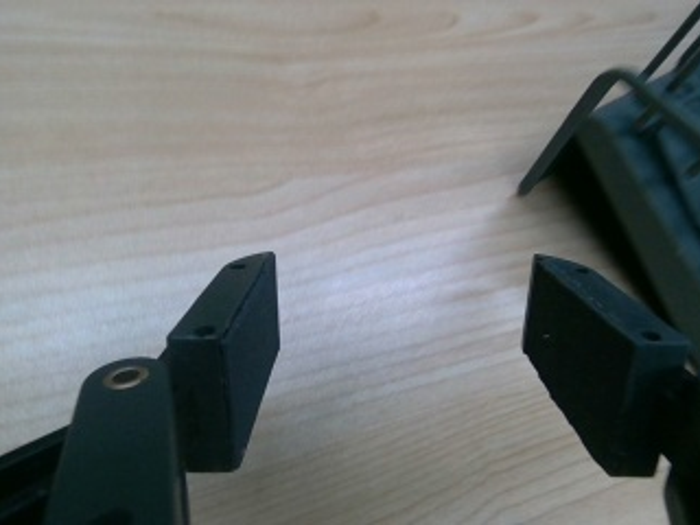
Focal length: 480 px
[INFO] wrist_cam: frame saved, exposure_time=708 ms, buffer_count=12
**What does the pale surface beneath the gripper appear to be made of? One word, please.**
Wood

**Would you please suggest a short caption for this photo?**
Open black gripper over a pale tabletop

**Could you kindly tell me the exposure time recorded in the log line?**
708 ms

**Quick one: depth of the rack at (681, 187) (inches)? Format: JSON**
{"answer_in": 6}

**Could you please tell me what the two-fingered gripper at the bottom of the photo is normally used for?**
It is normally used for grasping and holding objects.

